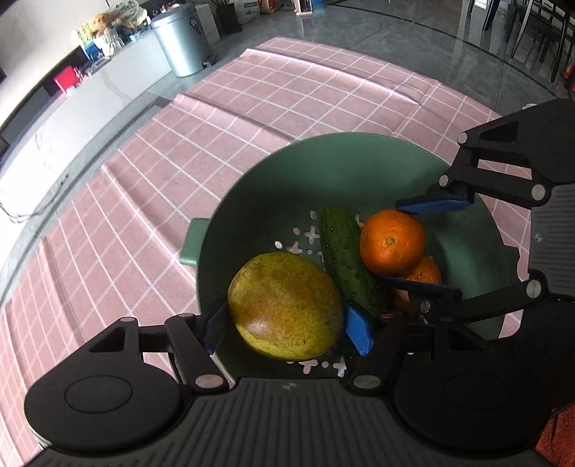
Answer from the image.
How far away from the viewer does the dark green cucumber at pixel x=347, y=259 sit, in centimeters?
18.8 centimeters.
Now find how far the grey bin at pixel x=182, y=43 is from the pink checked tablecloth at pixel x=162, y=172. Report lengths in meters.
1.200 meters.
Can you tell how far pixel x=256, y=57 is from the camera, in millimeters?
406 millimeters.
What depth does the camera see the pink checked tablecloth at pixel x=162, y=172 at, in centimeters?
30.8 centimeters.
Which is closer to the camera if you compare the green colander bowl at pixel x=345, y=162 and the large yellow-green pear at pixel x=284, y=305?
The large yellow-green pear.
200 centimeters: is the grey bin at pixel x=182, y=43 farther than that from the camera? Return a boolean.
False
